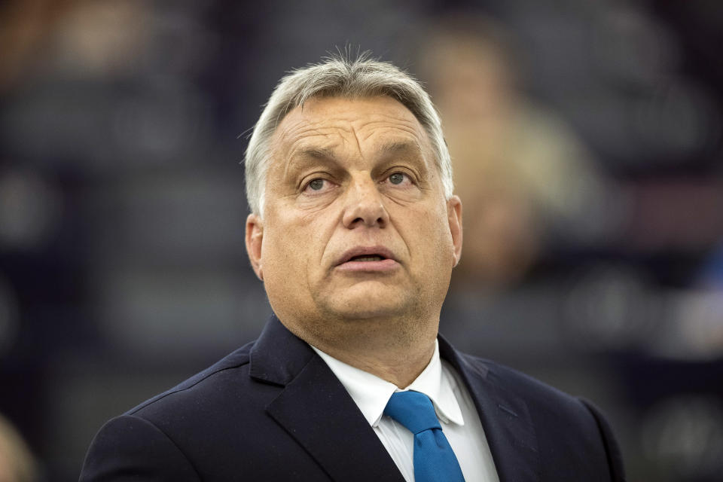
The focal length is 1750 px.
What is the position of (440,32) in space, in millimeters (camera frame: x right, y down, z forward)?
(581, -1537, 12922)

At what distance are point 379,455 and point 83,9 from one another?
33.6ft

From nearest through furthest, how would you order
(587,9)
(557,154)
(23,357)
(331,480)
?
(331,480), (23,357), (557,154), (587,9)

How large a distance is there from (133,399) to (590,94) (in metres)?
4.87

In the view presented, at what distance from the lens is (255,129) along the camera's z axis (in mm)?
4371

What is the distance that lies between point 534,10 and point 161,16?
3.23m

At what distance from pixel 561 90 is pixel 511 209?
7.16ft

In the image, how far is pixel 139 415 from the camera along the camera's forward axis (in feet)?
11.6

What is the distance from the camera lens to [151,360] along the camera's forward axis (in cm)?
1016

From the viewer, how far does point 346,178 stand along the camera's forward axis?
3.99m

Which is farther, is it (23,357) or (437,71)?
(437,71)

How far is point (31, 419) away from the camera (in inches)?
393

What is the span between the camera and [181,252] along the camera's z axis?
1106 centimetres

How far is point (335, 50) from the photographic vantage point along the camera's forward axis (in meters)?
12.5

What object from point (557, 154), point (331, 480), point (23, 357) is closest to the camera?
point (331, 480)

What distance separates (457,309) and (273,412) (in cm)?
670

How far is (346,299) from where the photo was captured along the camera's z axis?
12.4 ft

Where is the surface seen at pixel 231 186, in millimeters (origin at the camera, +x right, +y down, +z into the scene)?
(-861, -362, 11609)

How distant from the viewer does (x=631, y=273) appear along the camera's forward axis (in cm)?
1095

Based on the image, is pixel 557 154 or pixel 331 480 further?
pixel 557 154

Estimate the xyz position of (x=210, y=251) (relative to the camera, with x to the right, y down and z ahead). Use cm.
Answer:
(-96, 7, 1109)

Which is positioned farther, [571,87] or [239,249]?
[571,87]

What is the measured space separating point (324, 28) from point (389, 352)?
9.91 m
